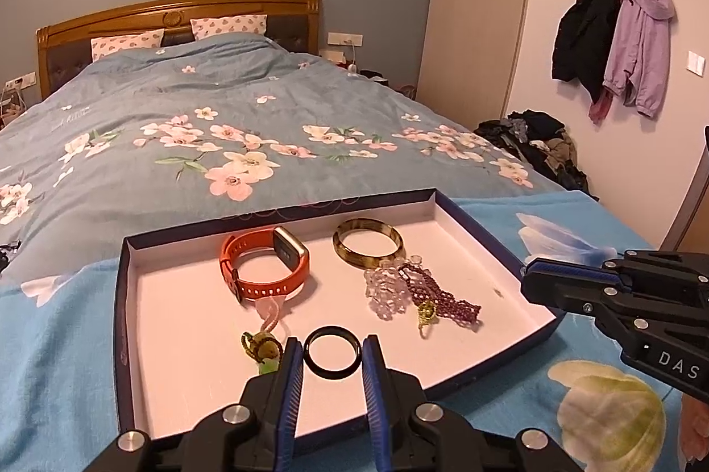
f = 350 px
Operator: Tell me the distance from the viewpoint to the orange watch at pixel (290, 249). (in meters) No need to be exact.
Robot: 0.26
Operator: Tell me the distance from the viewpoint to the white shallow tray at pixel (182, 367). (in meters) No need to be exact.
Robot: 0.20
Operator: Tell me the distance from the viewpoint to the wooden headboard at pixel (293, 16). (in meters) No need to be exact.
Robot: 1.77
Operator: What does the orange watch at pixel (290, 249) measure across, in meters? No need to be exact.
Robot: 0.06
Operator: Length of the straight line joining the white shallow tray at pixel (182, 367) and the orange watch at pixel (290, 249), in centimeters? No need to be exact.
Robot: 12
